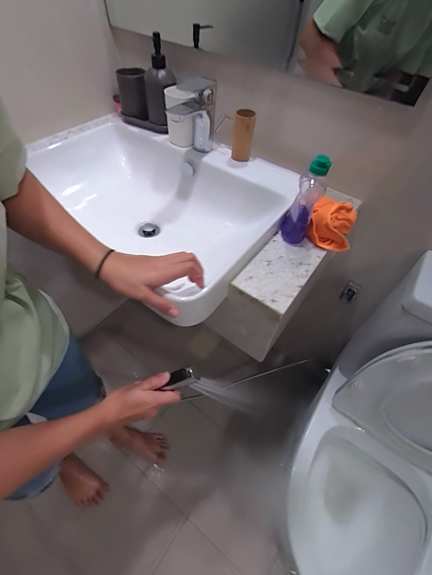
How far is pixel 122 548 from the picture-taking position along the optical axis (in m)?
0.874

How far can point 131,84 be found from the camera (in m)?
0.689

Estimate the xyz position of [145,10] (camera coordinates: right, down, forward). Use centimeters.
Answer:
(-20.5, -80.3, 77.5)

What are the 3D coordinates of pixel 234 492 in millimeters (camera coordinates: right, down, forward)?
(70, 771, 1005)

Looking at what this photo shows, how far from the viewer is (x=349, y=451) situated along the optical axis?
0.872 metres

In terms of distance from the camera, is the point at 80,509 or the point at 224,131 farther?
the point at 80,509

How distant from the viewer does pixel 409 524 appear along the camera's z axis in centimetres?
68.6

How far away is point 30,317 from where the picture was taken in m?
0.402

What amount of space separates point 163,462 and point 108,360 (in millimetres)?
497

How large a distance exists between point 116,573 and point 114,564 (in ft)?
0.079

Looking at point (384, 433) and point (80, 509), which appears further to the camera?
point (80, 509)

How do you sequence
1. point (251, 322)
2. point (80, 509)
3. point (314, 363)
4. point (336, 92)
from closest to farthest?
point (251, 322) < point (336, 92) < point (80, 509) < point (314, 363)

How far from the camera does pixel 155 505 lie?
97.0 cm

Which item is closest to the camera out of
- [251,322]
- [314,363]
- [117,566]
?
[251,322]

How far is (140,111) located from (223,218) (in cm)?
38.2

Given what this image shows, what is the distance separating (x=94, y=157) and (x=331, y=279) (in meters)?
0.806

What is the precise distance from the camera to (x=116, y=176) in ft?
2.505

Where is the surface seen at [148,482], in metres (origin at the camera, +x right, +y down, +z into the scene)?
(-0.256, 0.741, 1.014)

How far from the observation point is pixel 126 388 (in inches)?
17.81

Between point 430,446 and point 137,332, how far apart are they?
1.109m

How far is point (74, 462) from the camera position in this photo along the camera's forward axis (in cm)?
101.0

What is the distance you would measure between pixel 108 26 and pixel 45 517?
5.013ft

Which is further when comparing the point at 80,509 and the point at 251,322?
the point at 80,509
